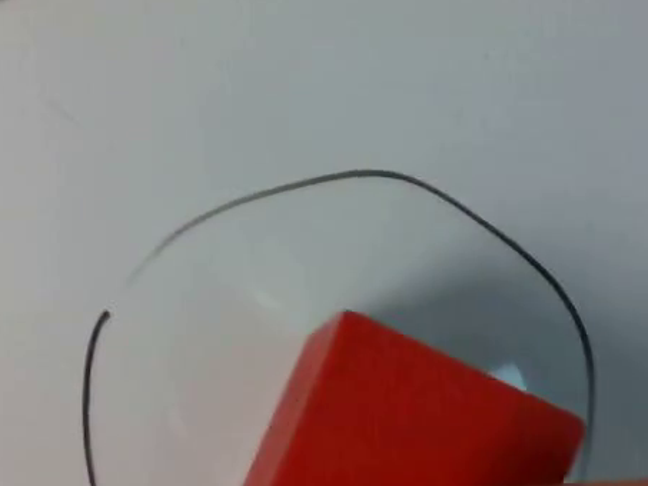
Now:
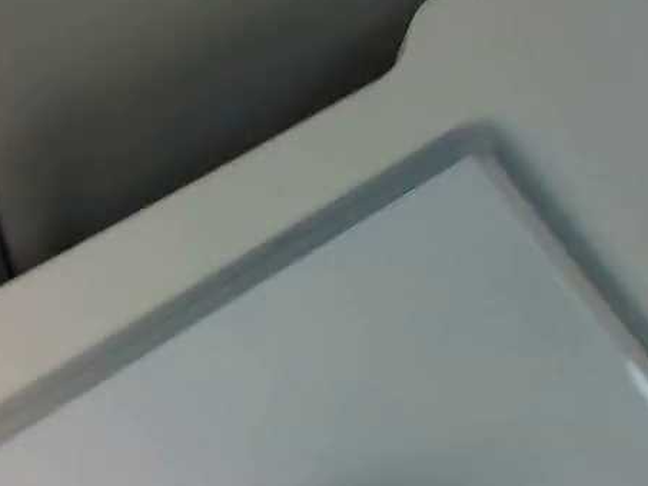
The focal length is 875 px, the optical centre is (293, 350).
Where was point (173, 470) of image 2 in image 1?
[378, 92]
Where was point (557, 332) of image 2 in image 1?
out of view
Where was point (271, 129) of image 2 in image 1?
out of view
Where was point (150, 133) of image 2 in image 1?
out of view
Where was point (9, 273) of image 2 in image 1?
out of view
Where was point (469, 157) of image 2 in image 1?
out of view
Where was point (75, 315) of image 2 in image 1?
out of view
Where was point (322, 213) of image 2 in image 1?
out of view
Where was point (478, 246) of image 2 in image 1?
out of view
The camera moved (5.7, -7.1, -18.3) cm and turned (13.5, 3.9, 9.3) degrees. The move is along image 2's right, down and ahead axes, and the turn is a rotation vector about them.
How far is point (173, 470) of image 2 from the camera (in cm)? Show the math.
Match in image 1: (378, 92)
Lens distortion: small
Corrected for the turn = (378, 92) rotated by (-13.5, -3.9, -9.3) degrees = (291, 300)
Disparity in y = 300 − 470 = -170 px
Pixels from centre = 300 − 350 = -50 px
Depth = (focal length × move down − pixels from centre × move ahead) / disparity = (875 × (-7.1) − (-50) × (-18.3)) / (-170) = (-6212.5 − 915) / (-170) = -7127.5 / (-170) = 41.9 cm
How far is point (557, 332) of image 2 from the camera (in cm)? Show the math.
Match in image 1: out of view, so can't triangulate
Depth by eye ≈ 47.2 cm
